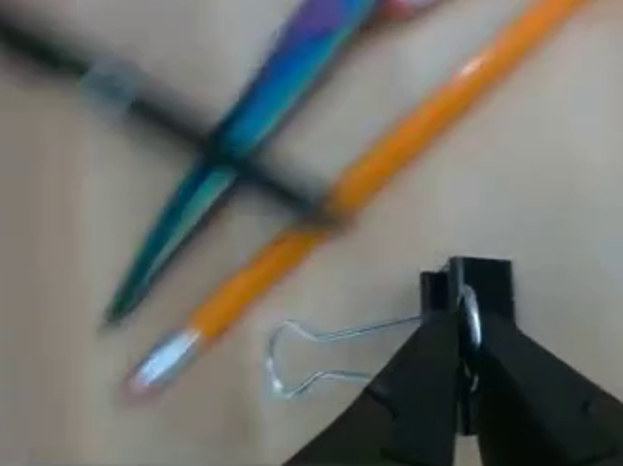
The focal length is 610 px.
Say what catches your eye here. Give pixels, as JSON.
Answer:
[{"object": "small black binder clip", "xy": [465, 290]}]

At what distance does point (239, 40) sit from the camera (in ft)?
0.533

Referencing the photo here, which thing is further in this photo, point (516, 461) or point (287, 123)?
point (287, 123)

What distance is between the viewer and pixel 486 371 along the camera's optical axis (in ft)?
0.281

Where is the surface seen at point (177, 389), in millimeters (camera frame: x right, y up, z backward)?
(-30, -36, -146)

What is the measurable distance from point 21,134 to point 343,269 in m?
0.101

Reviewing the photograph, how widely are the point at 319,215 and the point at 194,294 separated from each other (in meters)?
0.036

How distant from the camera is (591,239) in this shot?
11.9 centimetres

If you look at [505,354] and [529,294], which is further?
[529,294]

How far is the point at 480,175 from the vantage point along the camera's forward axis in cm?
13.1

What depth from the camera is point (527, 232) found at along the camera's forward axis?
0.125 meters

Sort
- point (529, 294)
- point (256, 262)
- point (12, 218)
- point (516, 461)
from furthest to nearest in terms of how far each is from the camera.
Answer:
point (12, 218), point (256, 262), point (529, 294), point (516, 461)

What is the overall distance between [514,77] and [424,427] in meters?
0.095

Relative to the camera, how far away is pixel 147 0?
0.177 m

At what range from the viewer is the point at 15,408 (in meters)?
0.161

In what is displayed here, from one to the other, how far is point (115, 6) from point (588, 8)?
126mm

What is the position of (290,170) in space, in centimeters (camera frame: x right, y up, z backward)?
(-0.4, 1.5, -14.8)

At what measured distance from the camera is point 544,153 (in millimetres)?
127
